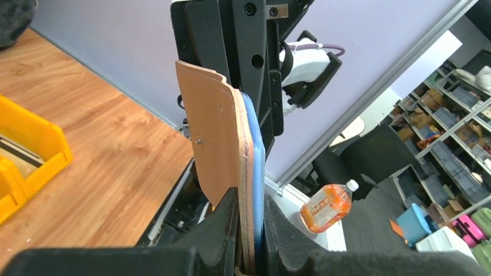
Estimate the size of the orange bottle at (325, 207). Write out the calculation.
Real size ≈ 19.7 cm
Edge pixels: (304, 223), (357, 184)
Apparent size = √((357 - 304)² + (223 - 184)²) = 66 px
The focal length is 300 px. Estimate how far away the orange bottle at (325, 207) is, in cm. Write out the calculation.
Depth = focal length × real size / apparent size = 300 × 19.7 / 66 = 89.5 cm
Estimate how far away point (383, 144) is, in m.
2.575
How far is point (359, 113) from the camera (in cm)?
84.2
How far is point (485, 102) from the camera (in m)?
4.328
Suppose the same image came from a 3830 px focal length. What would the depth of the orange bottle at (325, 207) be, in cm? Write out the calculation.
Depth = focal length × real size / apparent size = 3830 × 19.7 / 66 = 1143.2 cm
